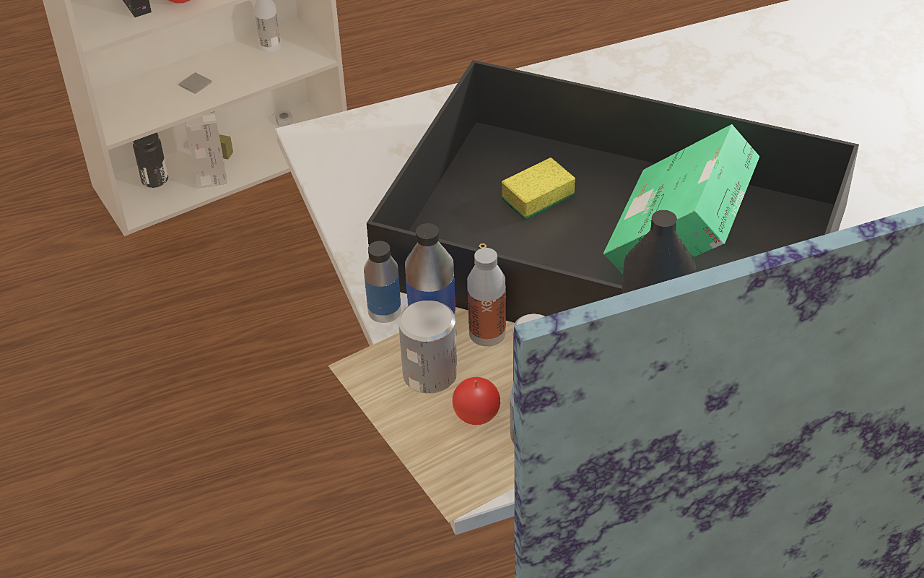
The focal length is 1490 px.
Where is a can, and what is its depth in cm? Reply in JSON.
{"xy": [428, 346], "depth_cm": 192.5}
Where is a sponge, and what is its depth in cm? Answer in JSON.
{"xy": [538, 188], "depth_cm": 222.2}
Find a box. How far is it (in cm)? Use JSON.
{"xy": [690, 193], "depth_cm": 203.9}
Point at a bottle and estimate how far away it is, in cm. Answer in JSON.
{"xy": [382, 284], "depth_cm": 203.7}
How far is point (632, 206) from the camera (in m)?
2.159
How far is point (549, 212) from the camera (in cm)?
223.9
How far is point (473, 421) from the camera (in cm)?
192.7
